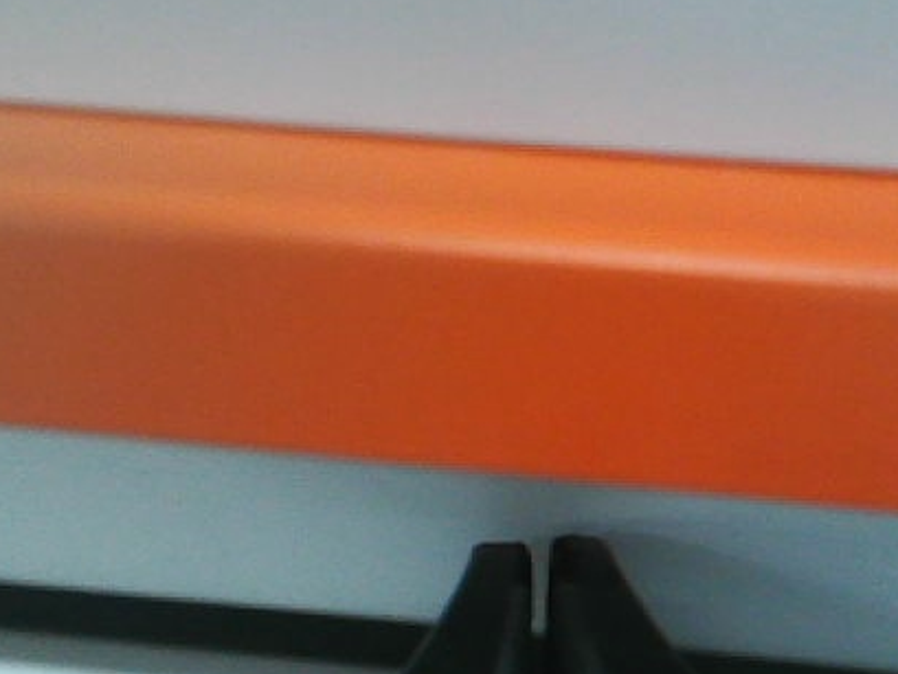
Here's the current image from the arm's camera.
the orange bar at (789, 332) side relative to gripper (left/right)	Right
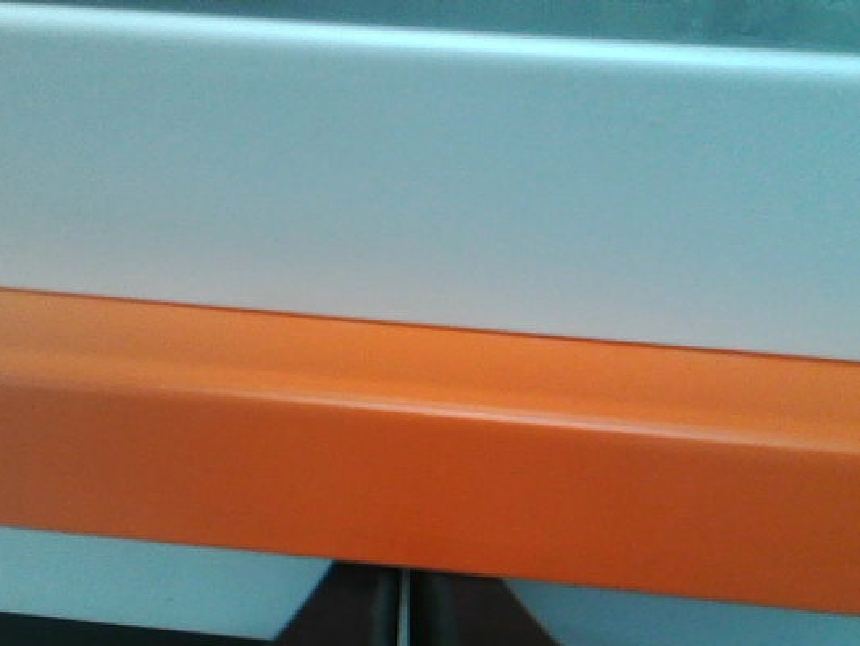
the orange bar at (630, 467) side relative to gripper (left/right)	Right
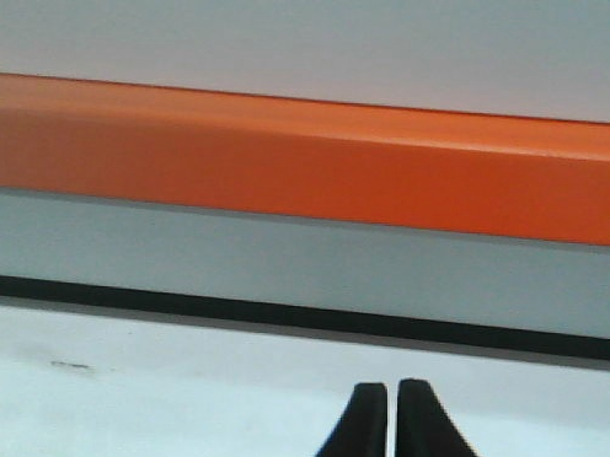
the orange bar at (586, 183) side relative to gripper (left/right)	Right
